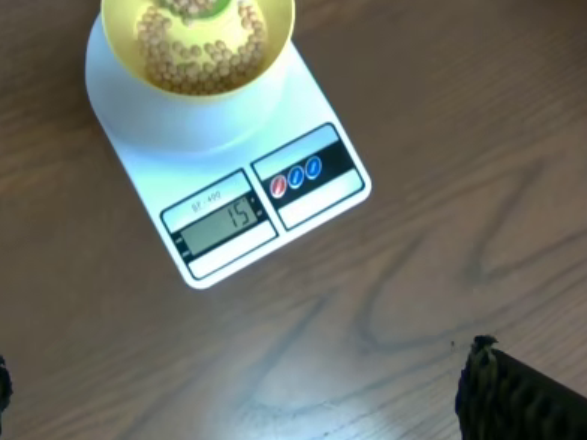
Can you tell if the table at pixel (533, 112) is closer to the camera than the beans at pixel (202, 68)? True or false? false
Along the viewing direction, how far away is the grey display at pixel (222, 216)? 13.3 inches
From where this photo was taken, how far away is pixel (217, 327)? 13.7 inches
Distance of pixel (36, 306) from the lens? 13.0 inches
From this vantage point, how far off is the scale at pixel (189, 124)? 12.5 inches
